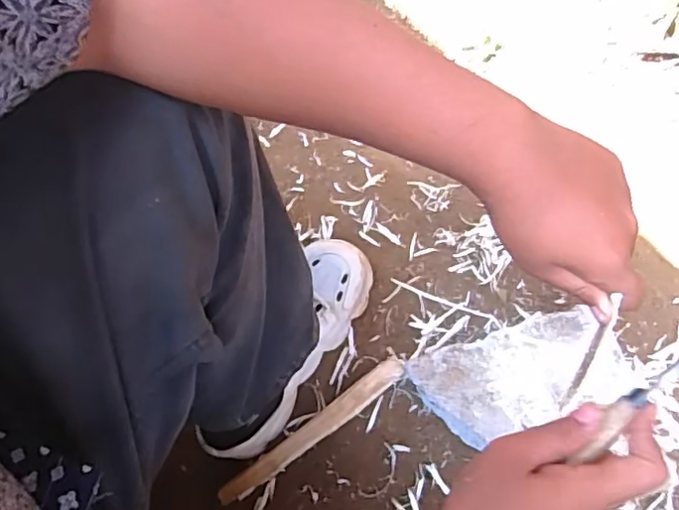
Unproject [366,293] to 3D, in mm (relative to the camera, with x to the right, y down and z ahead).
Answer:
(33, 46, 691)

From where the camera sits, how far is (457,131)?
12.24 inches

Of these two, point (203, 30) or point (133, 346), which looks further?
point (133, 346)

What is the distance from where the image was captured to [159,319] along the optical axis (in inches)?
14.39

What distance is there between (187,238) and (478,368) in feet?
1.200

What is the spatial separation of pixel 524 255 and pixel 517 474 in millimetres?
131

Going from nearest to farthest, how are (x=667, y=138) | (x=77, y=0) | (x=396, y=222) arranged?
(x=77, y=0) < (x=396, y=222) < (x=667, y=138)

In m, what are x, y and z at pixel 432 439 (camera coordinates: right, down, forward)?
(0.109, 0.218, 0.668)

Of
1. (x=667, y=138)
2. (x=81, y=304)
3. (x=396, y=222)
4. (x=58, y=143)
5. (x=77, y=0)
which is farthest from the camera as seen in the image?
(x=667, y=138)

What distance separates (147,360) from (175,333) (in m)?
0.026

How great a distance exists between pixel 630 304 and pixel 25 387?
37.3 cm

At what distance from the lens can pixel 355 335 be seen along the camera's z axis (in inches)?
27.80

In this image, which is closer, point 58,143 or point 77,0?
point 77,0

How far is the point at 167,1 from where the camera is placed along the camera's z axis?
10.27 inches

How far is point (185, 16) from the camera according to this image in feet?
0.865

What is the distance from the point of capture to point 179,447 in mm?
712

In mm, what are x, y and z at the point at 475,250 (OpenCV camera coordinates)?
(179, -6, 749)

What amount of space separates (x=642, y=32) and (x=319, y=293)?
0.788 m

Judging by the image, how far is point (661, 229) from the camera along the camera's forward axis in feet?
2.904

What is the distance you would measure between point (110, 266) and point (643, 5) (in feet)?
3.612

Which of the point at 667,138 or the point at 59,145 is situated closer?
the point at 59,145

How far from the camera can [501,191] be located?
332mm

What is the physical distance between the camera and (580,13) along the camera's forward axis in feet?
3.431
